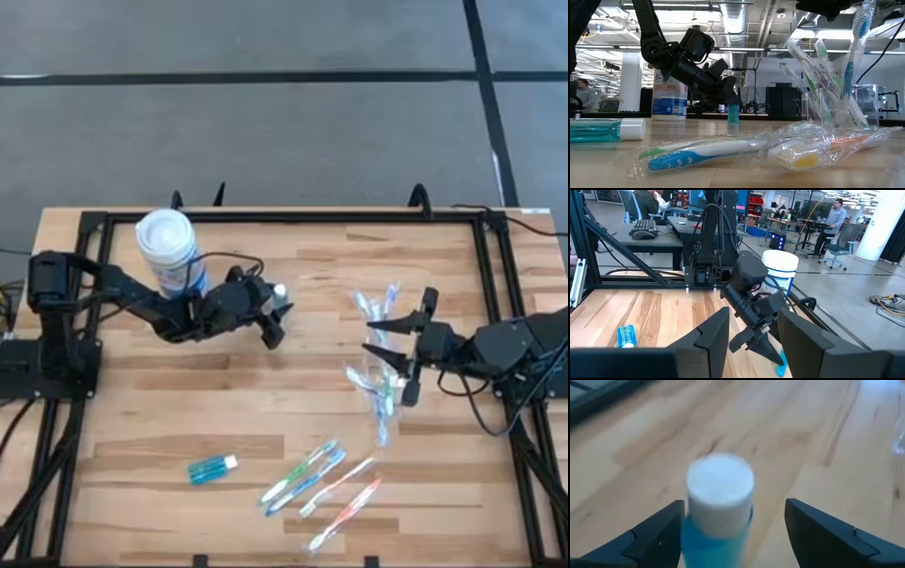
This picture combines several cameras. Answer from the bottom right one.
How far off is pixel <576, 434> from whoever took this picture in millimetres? 228 mm.
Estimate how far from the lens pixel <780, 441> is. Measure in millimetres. 234 mm.
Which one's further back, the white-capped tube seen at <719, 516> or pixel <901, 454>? Pixel <901, 454>.
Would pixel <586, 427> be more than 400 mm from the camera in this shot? No.
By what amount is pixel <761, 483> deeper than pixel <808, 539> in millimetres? 107 mm.
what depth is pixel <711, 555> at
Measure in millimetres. 89 mm.
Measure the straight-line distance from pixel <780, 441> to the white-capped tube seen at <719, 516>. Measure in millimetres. 173 mm.
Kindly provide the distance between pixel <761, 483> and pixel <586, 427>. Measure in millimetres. 196 mm.
